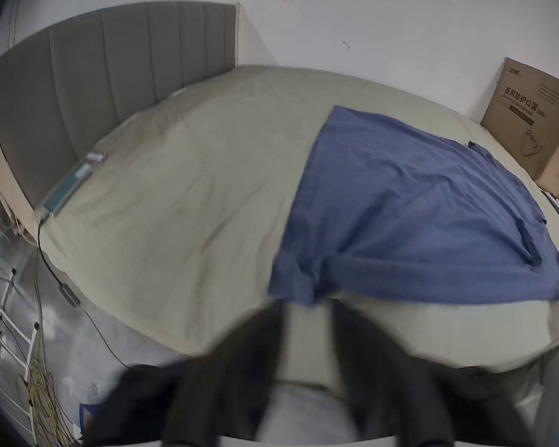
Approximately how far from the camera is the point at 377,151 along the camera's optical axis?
325 mm

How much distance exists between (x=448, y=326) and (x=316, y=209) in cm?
19.9

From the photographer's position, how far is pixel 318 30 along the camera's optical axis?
71.4cm

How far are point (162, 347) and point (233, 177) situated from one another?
0.220 m

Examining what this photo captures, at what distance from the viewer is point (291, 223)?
22.6 cm

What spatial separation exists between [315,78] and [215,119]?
0.560m

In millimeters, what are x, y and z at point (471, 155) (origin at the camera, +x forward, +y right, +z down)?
(344, 469, -165)

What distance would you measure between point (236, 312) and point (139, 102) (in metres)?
0.643

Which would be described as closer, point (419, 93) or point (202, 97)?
point (202, 97)

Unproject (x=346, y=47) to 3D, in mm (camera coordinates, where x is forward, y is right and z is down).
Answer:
(744, 303, -878)

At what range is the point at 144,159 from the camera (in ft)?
1.010

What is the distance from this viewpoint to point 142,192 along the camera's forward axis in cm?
25.6

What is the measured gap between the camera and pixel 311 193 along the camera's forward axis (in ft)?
0.841

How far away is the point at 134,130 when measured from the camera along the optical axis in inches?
15.41

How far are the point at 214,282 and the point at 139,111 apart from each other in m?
0.600

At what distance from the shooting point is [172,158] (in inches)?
12.12

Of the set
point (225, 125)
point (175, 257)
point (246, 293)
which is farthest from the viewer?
point (225, 125)

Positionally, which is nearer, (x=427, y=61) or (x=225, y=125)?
(x=225, y=125)

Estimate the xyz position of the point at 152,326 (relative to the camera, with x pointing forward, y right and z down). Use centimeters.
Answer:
(15.3, -11.7, 9.2)

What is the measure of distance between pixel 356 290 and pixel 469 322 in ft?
0.471

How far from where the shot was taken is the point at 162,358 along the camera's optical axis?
0.449 feet

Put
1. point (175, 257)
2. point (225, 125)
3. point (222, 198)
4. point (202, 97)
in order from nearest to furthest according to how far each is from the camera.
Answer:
point (175, 257)
point (222, 198)
point (225, 125)
point (202, 97)

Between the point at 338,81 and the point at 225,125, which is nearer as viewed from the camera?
the point at 225,125
